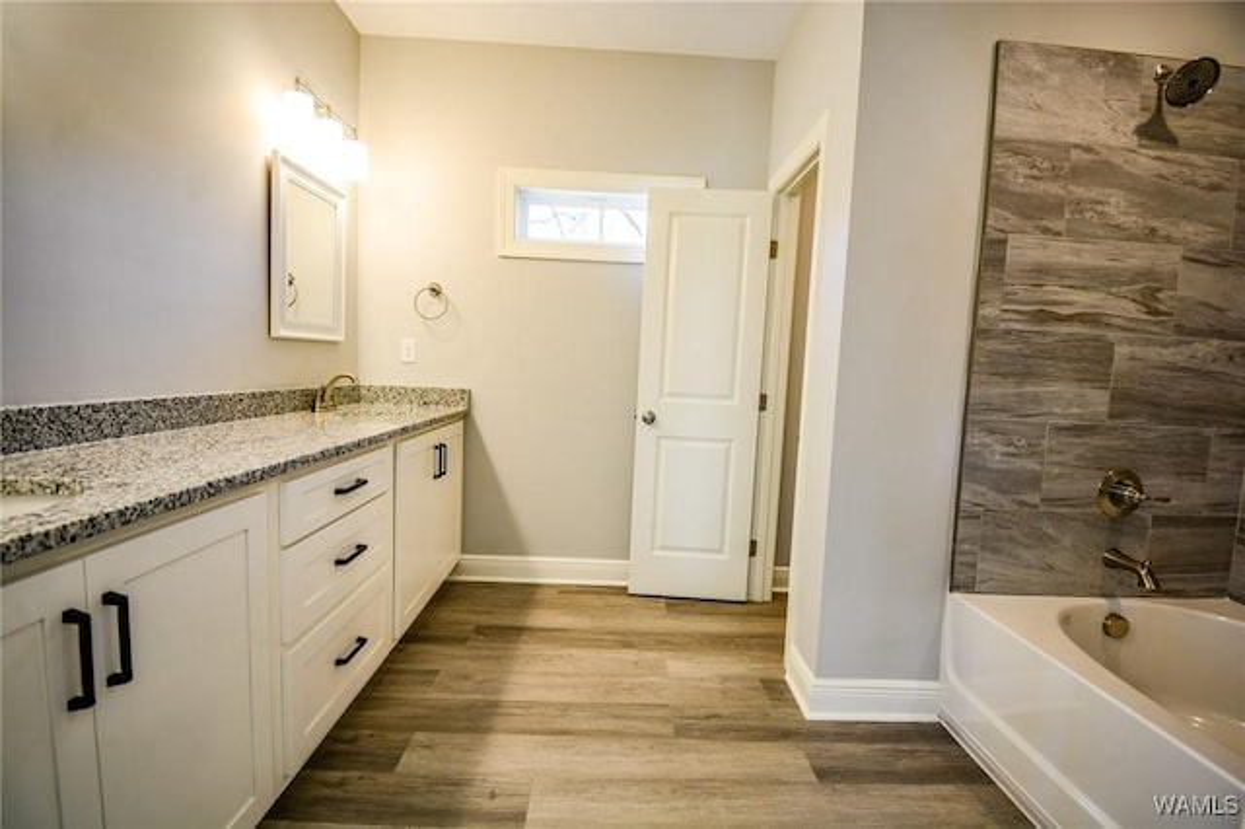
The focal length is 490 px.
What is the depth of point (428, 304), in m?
2.471
